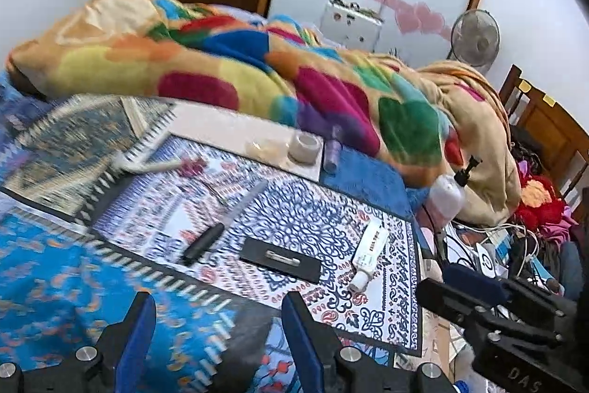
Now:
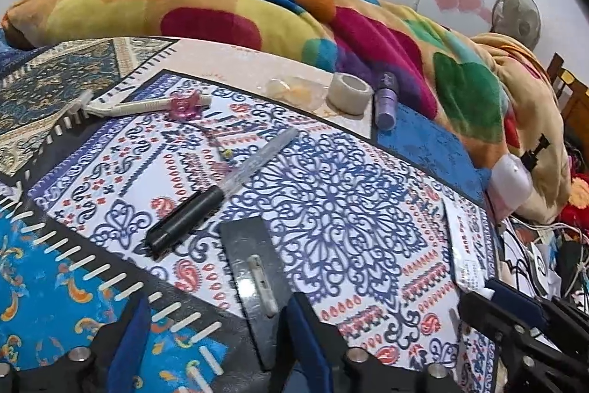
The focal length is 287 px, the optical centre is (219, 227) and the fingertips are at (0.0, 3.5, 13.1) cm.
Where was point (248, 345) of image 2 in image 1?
[247, 310]
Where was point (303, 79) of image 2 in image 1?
[271, 141]
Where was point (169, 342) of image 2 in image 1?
[202, 311]
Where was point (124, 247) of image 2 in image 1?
[168, 261]
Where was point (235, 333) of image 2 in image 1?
[240, 304]
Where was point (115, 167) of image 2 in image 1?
[151, 210]
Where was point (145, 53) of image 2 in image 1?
[151, 115]
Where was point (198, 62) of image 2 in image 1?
[194, 127]
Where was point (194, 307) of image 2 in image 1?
[214, 292]
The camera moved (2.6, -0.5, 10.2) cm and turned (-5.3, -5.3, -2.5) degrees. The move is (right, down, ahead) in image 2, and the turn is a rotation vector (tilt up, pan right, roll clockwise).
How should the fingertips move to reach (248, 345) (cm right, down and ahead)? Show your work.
In image 1: (247, 310)
Lens distortion: small
With the camera's turn undone = (247, 310) rotated by (5.3, 5.3, 2.5) degrees = (270, 284)
Shift in y = 284 - 345 = -61 px
Pixels from centre = 284 - 227 = 57 px
Depth = (focal length * move down - pixels from centre * move ahead) / shift = (287 * (-0.5) - 57 * 10.2) / (-61) = (-143.5 - 581.4) / (-61) = -724.9 / (-61) = 11.9 cm
Right of the camera: about 1.3 cm
Down from the camera: about 5.3 cm
From the fingertips = (right, down, depth) - fingertips = (1.3, 5.3, 11.9) - (0.0, 3.5, 13.1) = (1.3, 1.8, -1.2) cm
Between the fingers? maybe
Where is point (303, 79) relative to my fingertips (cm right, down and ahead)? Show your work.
In image 1: (271, 141)
Lens distortion: too large to triangulate
Estimated depth: about 22.4 cm
Right of the camera: about 7.5 cm
Down from the camera: about -13.1 cm
From the fingertips = (right, down, depth) - fingertips = (7.5, -13.1, 22.4) - (0.0, 3.5, 13.1) = (7.5, -16.6, 9.3) cm
Between the fingers? no
